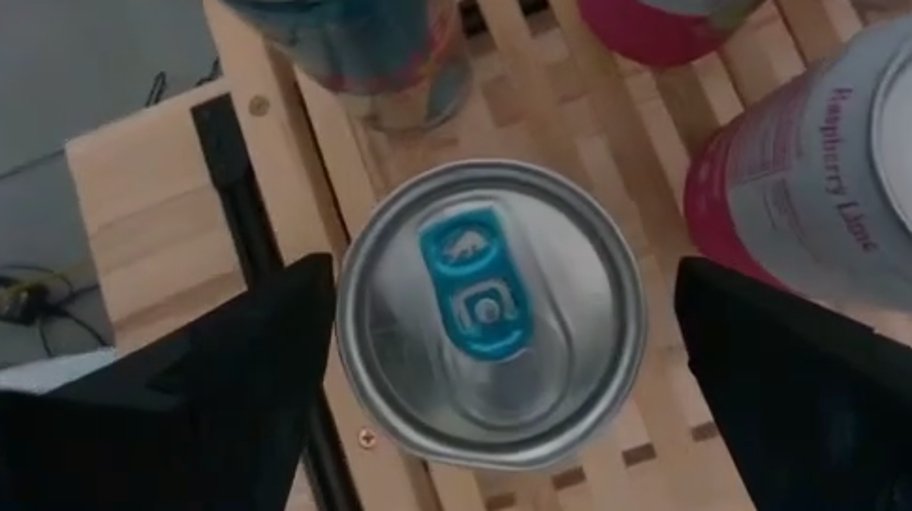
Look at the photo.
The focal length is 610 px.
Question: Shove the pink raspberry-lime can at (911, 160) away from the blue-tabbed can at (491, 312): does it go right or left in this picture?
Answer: right

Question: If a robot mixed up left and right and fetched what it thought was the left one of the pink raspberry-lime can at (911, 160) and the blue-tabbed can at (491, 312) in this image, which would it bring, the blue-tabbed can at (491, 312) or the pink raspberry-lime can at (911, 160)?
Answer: the pink raspberry-lime can

